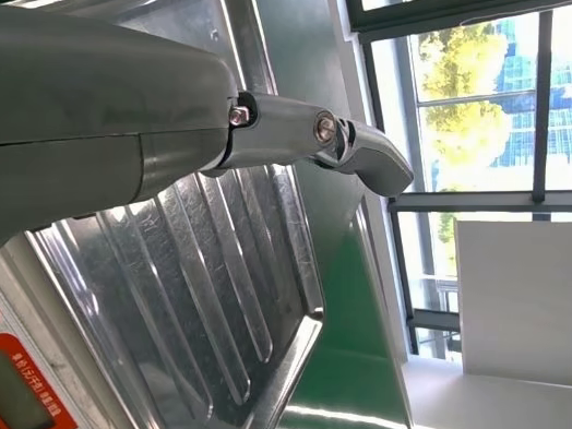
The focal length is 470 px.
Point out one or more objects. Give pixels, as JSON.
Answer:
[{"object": "ribbed steel tray", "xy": [200, 259]}]

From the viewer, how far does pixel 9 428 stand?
7.44 inches

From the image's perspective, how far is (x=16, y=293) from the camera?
17.5cm

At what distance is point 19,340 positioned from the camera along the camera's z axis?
0.18 m

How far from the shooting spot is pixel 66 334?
0.19 m

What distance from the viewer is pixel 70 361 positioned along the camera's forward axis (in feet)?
0.64

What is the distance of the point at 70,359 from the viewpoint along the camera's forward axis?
19.6 cm

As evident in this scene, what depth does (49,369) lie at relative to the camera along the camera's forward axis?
19.1 centimetres

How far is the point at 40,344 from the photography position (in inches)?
7.31
